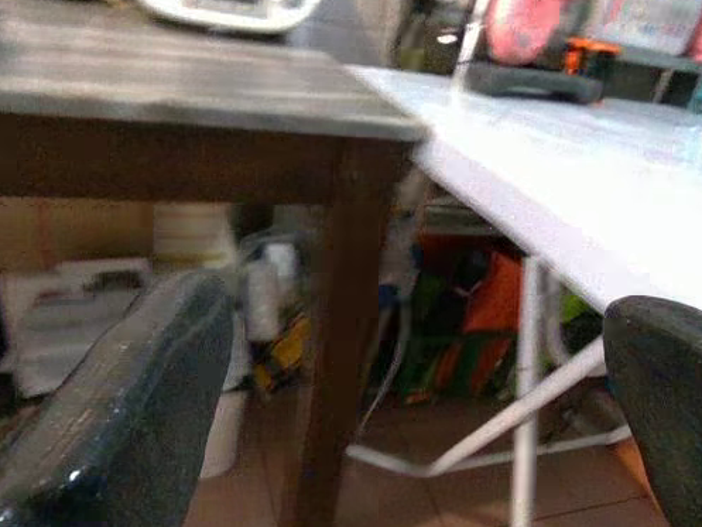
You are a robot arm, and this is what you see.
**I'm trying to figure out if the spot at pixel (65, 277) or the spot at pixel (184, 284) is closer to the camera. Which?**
Going with the spot at pixel (184, 284).

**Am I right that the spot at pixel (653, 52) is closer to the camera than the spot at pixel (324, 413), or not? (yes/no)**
No.

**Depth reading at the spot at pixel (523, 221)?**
39.8 centimetres or so.

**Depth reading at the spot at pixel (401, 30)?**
I'd estimate 101.3 centimetres.

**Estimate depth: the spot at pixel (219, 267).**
Roughly 109.3 centimetres.

